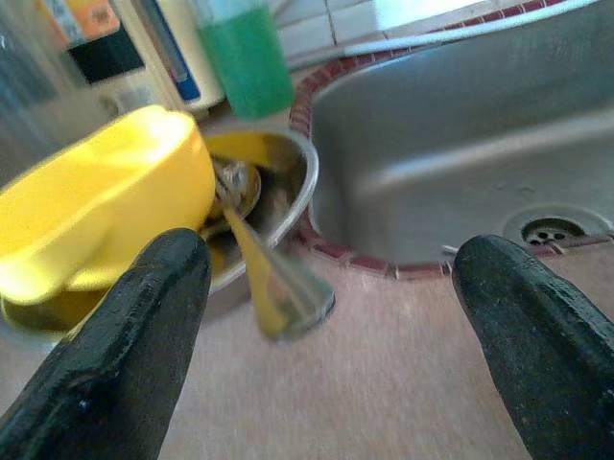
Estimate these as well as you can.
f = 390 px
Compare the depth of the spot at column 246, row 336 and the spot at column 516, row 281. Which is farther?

The spot at column 246, row 336

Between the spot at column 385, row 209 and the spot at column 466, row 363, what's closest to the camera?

The spot at column 466, row 363

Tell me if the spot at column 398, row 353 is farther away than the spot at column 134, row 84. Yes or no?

No

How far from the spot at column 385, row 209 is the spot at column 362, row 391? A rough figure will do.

33 cm

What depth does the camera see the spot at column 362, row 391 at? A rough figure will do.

12 cm

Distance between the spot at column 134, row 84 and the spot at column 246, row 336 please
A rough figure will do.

27 cm

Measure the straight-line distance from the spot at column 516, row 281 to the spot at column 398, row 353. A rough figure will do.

6 cm

